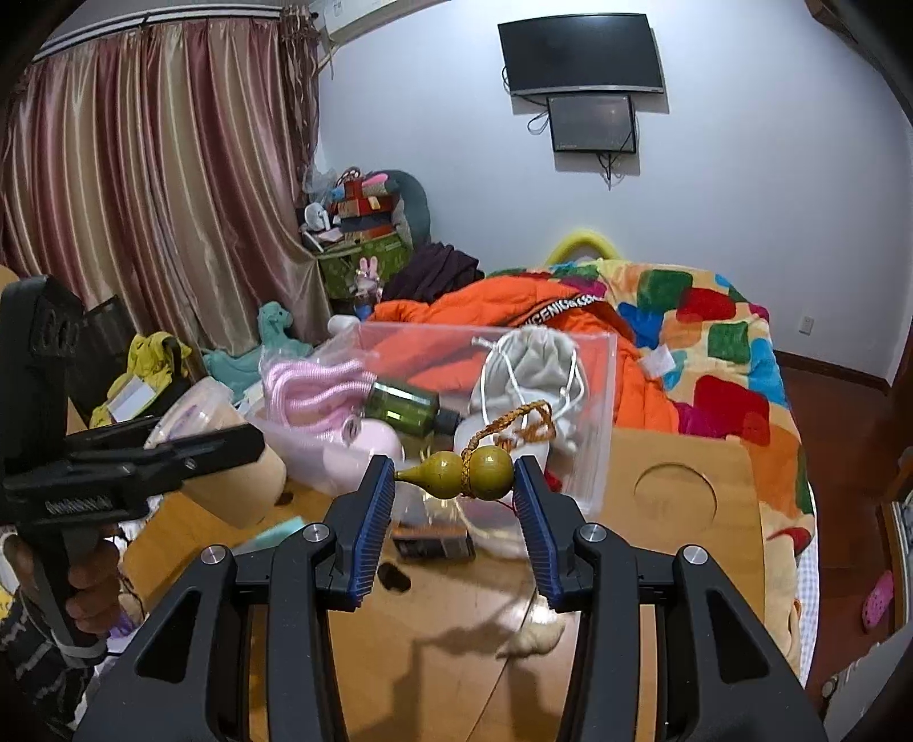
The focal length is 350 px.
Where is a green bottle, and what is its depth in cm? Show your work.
Location: (413, 410)
Edge pixels: (406, 434), (421, 388)
Size in pixels = sqrt((421 - 406)^2 + (434 - 388)^2) = 48 px
Real size: about 3.8 cm
Depth = focal length * real size / size in pixels = 350 * 3.8 / 48 = 27.7 cm
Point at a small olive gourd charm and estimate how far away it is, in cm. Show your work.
Location: (439, 475)
Edge pixels: (454, 452), (454, 496)
Size in pixels = 496 - 452 = 44 px
Real size: about 1.5 cm
Depth = focal length * real size / size in pixels = 350 * 1.5 / 44 = 11.9 cm
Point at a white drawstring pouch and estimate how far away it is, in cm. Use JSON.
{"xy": [534, 364], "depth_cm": 24.6}
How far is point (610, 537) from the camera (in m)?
0.071
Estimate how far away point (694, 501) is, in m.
0.201
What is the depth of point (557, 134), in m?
1.275
